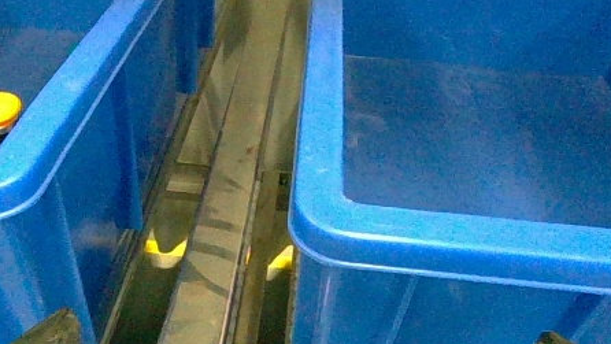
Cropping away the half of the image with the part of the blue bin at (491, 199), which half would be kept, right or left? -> left
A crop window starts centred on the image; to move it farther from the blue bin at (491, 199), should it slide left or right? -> left
